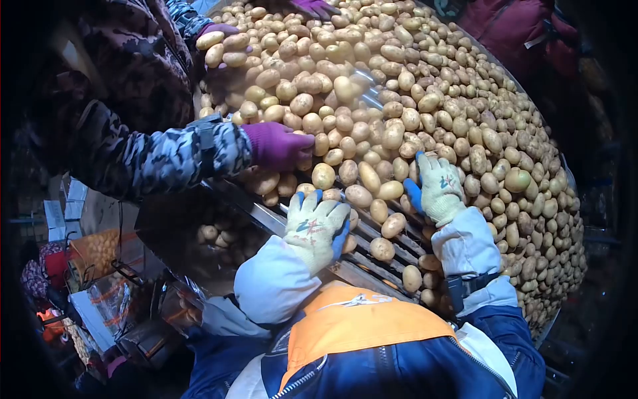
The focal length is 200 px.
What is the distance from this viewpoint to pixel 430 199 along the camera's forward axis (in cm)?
33.8

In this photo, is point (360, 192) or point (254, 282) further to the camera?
point (360, 192)

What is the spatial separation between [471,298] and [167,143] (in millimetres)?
529

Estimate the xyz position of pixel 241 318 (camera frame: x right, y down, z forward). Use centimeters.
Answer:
(-12.1, 19.0, 25.8)

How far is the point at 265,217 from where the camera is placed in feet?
1.278

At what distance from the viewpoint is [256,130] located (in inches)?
12.22

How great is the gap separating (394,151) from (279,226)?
11.82 inches

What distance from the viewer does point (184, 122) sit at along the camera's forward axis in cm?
38.0

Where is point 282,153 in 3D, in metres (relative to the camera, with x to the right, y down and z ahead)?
(-0.062, -0.072, 0.337)

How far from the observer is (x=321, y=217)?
0.338m

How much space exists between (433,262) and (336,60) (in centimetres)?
52.8

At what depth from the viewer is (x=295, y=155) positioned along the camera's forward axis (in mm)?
358

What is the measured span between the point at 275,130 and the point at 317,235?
0.618 ft

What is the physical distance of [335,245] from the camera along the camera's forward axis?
34.0 centimetres

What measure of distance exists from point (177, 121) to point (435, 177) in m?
0.542

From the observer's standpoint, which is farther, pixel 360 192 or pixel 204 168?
pixel 360 192

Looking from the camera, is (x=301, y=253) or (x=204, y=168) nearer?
(x=204, y=168)

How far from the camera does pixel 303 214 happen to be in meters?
0.347

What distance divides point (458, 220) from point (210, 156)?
0.406m

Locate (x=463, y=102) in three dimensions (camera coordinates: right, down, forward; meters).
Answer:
(0.402, -0.262, 0.422)

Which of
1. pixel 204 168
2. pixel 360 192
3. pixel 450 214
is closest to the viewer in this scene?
pixel 204 168

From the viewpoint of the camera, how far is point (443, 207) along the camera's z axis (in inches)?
12.65

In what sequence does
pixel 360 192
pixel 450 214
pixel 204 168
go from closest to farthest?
1. pixel 204 168
2. pixel 450 214
3. pixel 360 192
